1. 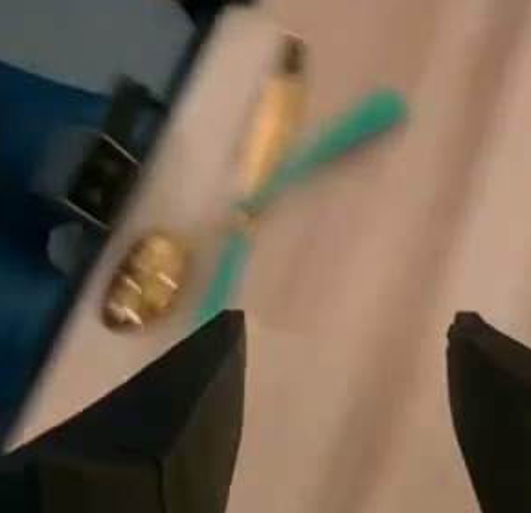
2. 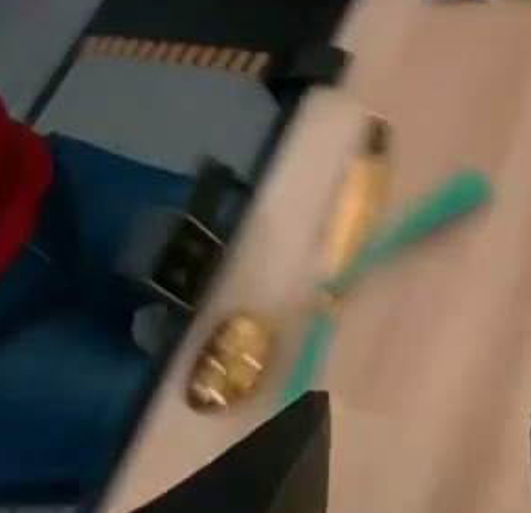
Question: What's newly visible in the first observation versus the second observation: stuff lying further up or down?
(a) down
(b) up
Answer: (a)

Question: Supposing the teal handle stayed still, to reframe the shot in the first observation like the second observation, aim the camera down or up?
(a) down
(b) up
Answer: (b)

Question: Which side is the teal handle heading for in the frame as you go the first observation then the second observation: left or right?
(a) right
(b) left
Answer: (a)

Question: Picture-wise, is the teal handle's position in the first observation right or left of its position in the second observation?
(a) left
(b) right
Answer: (a)

